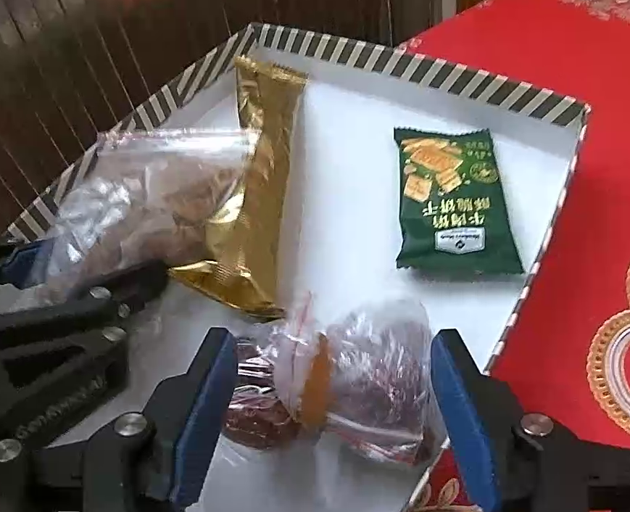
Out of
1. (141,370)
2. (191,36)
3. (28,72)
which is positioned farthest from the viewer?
(191,36)

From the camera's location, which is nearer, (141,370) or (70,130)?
(141,370)

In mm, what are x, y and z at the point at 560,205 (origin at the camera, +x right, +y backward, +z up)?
(92, -149, 18)

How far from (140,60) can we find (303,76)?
21.0 centimetres

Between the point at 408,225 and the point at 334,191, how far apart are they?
4.7cm

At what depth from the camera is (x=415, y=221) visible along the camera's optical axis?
18.8 centimetres

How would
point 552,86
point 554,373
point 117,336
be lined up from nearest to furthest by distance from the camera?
point 117,336, point 554,373, point 552,86

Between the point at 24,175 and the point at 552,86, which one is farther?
the point at 24,175

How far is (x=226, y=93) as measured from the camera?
279mm

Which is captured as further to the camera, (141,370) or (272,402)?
(141,370)

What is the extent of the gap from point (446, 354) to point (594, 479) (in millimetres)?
50

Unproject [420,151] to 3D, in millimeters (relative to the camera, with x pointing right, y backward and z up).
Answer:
(52, -212, 51)

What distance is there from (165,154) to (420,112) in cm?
14.1

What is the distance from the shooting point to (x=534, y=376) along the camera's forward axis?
0.153 meters

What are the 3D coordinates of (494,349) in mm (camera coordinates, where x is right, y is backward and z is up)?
(54, -126, -29)

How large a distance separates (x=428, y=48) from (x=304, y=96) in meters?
0.105

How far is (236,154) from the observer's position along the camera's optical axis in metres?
0.200

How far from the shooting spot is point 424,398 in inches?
4.99

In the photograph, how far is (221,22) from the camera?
414 millimetres

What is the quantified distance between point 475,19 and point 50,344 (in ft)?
1.194

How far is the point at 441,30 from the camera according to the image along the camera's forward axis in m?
0.308

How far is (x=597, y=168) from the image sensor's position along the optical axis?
0.204 metres

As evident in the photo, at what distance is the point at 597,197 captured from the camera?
0.194 meters
